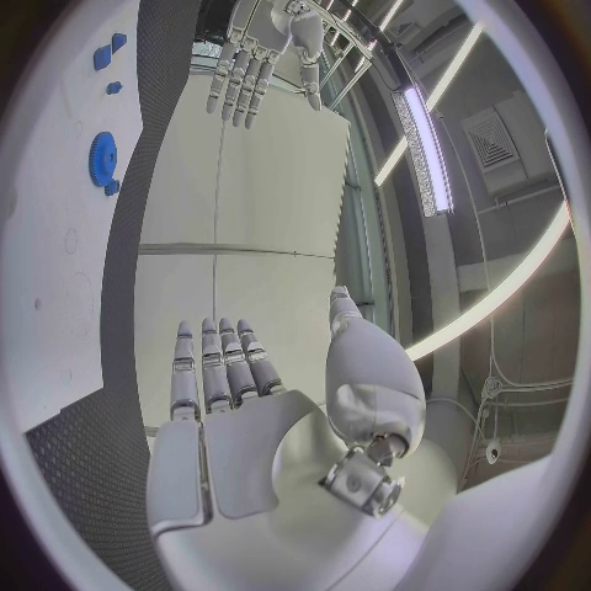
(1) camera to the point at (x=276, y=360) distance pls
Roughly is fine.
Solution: The point at (x=276, y=360) sits about 91 cm away.
